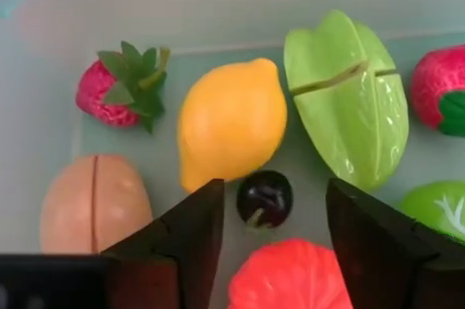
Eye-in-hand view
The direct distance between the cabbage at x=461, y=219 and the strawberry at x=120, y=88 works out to 13.8 centimeters.
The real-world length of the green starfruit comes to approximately 7.0 centimeters.
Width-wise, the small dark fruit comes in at 2.5 centimeters.
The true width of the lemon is 4.5 centimeters.
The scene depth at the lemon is 12.3 centimeters.
